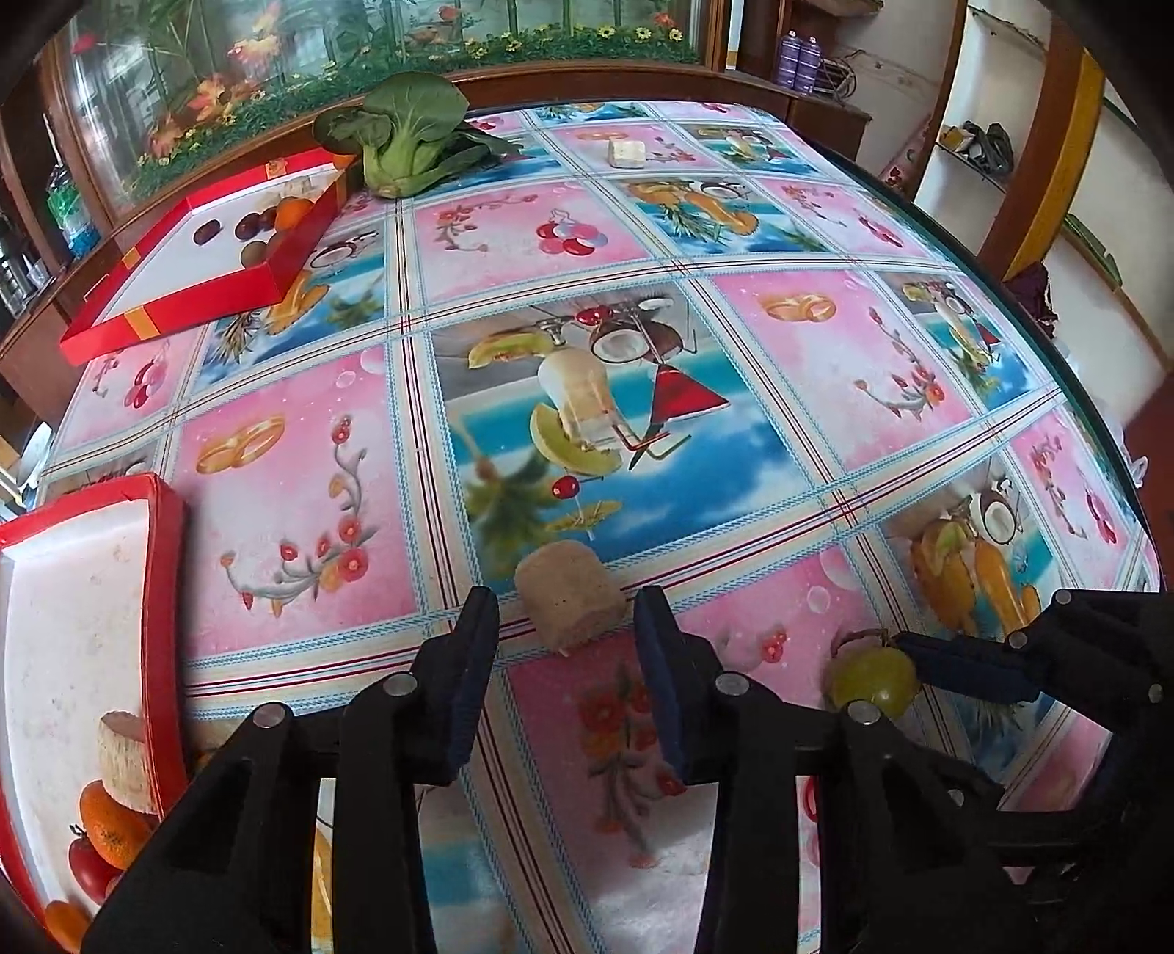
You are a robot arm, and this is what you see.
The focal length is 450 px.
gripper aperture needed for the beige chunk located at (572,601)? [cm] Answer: It's about 2.3 cm across.
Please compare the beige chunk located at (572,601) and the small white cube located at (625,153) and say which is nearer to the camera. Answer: Looks like the beige chunk.
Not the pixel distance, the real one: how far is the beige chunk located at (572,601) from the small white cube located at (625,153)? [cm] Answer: About 34.4 cm.
